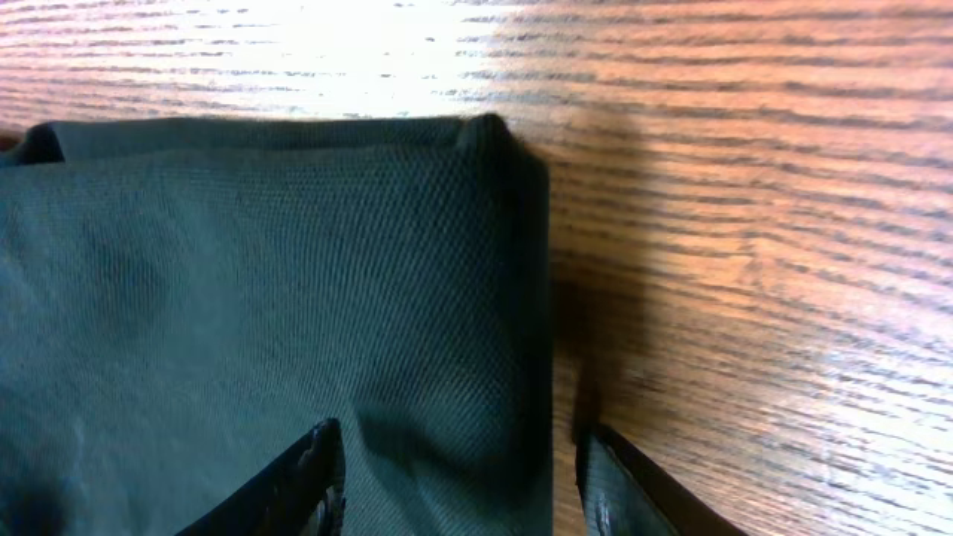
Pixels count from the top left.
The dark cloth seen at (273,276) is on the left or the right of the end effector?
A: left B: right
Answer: A
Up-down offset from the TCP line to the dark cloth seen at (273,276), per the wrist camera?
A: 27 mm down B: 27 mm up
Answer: B
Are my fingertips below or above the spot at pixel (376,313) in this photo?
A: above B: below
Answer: B
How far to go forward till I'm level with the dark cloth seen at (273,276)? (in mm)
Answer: 19 mm
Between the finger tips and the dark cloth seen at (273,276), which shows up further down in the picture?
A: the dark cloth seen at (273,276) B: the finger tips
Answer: B
